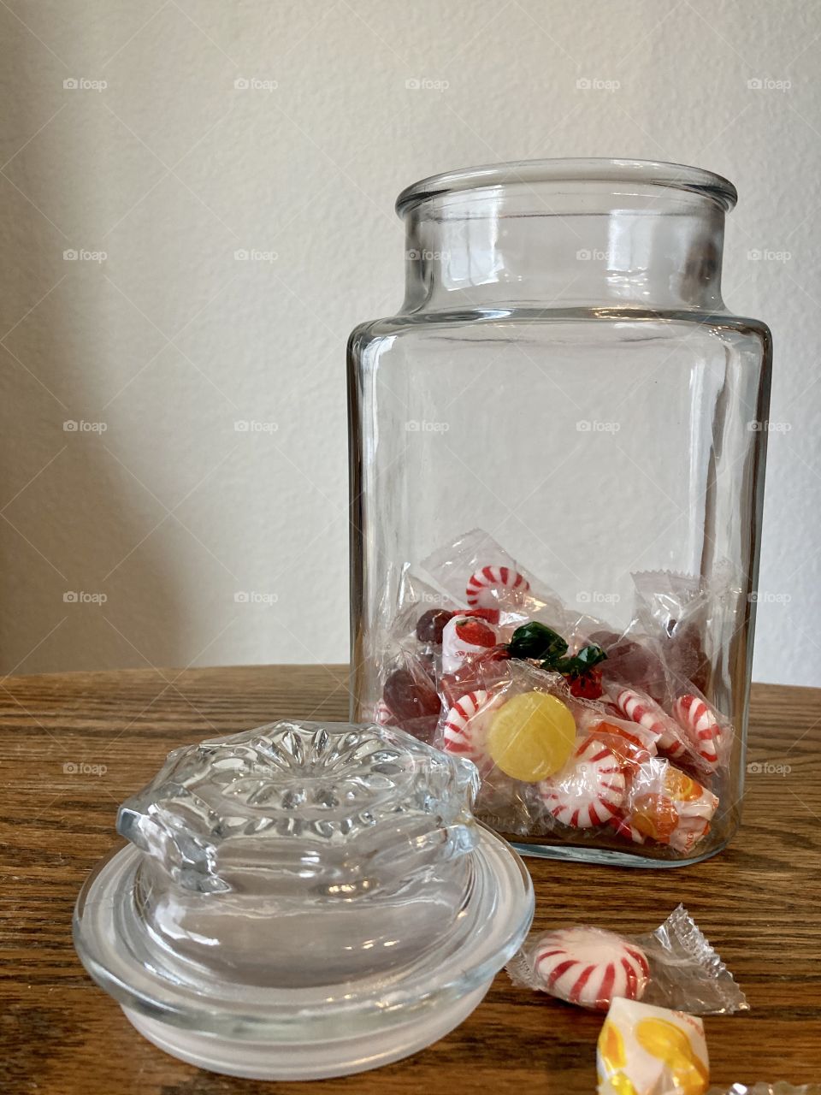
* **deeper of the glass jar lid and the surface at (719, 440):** the surface at (719, 440)
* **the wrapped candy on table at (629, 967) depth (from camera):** 33.5 cm
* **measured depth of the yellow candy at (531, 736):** 38.5 cm
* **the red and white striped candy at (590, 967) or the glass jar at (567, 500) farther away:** the glass jar
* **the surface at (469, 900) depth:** 32.7 cm
